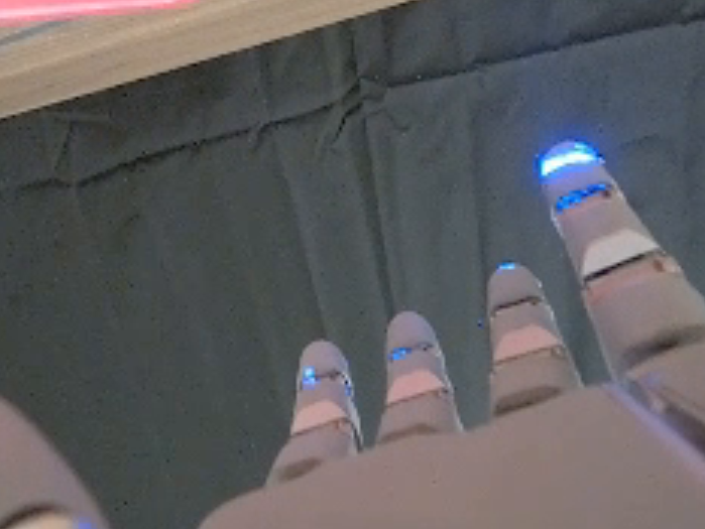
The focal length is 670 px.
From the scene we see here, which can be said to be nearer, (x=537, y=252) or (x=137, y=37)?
(x=137, y=37)

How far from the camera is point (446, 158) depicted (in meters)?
0.759

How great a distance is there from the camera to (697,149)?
721 mm

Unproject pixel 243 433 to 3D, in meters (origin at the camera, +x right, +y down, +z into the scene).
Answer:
(-0.156, 0.215, 0.913)

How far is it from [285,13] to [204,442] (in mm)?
581

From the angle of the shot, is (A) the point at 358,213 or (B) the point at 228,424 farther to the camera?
(B) the point at 228,424

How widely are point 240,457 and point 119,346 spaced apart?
22.3 cm

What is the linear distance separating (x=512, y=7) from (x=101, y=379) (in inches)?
26.96

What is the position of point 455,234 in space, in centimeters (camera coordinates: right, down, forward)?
(10.6, -3.1, 78.2)

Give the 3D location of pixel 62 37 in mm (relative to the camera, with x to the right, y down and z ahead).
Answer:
(-215, -154, 464)

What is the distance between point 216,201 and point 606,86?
16.92 inches

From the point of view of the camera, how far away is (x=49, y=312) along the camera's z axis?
2.981 ft

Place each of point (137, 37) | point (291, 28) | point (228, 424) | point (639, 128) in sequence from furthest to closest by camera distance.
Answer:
point (228, 424) → point (639, 128) → point (291, 28) → point (137, 37)

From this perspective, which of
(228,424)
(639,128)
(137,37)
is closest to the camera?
(137,37)

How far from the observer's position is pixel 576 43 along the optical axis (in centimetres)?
71.0

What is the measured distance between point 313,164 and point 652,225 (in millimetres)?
351

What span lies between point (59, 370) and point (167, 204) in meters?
0.318

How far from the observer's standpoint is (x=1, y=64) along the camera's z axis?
496 millimetres

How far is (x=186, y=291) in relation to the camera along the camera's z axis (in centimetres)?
85.8

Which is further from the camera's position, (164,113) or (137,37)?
(164,113)

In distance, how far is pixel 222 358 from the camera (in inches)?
34.63

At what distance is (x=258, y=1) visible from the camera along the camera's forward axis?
0.501m

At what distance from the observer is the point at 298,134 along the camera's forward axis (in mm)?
770
